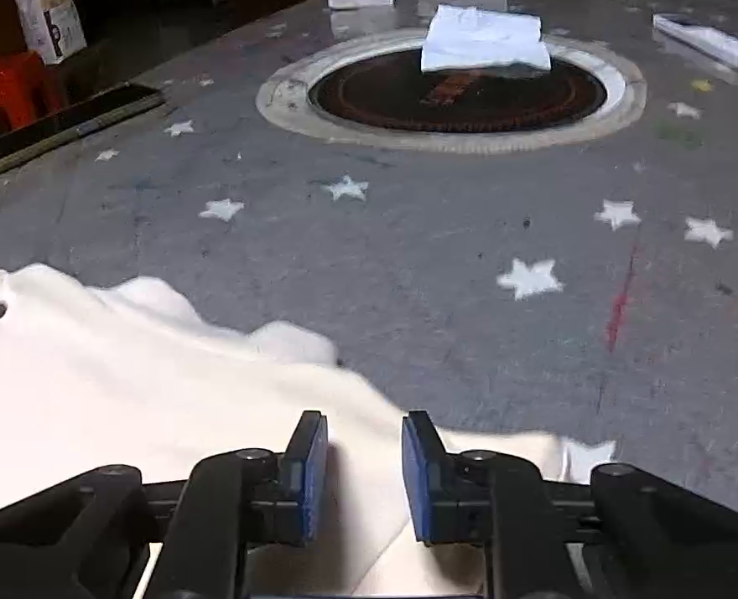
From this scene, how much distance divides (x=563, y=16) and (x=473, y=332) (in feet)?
1.863

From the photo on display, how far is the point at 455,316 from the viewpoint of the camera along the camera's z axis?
0.786ft

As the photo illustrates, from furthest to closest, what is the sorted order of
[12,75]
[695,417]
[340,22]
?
[12,75] > [340,22] > [695,417]

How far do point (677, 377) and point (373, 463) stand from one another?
119mm

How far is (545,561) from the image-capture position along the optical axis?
0.065 metres

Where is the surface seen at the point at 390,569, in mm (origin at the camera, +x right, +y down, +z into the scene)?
(5, 63, 137)

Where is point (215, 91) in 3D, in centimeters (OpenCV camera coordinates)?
(-13.1, -17.7, 50.1)

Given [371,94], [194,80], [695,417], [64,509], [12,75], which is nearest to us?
[64,509]

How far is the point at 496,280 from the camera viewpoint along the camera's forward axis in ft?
0.840

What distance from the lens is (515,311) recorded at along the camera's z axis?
0.784ft

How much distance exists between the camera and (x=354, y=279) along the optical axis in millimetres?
265

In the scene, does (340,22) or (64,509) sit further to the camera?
(340,22)

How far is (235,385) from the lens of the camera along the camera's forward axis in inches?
6.94

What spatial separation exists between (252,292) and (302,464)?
0.553 feet

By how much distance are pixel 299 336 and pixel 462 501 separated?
135mm

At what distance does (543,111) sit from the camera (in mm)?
412

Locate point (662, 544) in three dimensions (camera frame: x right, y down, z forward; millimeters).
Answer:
(35, 30, 64)

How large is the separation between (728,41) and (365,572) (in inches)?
23.56

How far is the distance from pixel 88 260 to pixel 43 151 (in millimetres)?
203

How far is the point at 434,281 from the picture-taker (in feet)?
0.847

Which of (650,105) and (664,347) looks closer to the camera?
(664,347)

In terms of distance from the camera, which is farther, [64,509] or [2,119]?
[2,119]

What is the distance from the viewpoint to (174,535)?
0.230 ft
